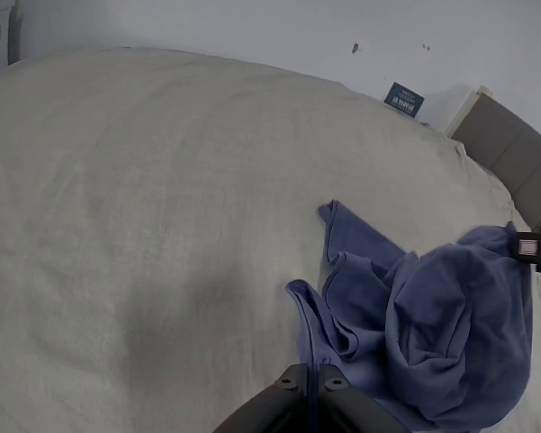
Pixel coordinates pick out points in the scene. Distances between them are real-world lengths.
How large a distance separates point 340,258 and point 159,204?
0.636 ft

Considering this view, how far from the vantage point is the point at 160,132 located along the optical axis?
1.114 feet

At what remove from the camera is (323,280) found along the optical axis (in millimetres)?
239

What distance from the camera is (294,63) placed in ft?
2.973

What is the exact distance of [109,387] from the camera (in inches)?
5.02

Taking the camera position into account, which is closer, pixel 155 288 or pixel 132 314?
pixel 132 314

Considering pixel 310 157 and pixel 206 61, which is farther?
pixel 206 61

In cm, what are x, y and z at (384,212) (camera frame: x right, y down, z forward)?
(16.8, -1.0, 34.8)

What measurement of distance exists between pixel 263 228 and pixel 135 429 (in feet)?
0.707

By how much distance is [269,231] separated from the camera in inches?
10.43

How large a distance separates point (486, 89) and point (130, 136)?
1334 mm

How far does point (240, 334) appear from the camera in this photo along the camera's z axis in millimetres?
183

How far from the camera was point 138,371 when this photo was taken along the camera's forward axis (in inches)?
5.62

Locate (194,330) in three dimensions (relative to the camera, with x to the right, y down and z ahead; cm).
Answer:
(-6.1, 8.5, 17.6)

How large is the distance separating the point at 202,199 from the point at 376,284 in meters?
0.200

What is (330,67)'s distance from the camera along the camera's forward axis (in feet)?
2.988

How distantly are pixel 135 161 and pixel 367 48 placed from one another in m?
0.987

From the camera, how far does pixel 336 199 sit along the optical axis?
334mm

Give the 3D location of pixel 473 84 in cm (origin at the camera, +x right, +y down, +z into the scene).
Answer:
(91.8, -69.2, 84.5)

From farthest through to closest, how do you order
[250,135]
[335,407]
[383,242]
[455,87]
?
[455,87] > [250,135] > [383,242] > [335,407]

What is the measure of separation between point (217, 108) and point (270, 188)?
227mm

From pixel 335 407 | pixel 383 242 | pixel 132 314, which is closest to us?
pixel 335 407

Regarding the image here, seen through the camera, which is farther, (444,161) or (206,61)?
(206,61)
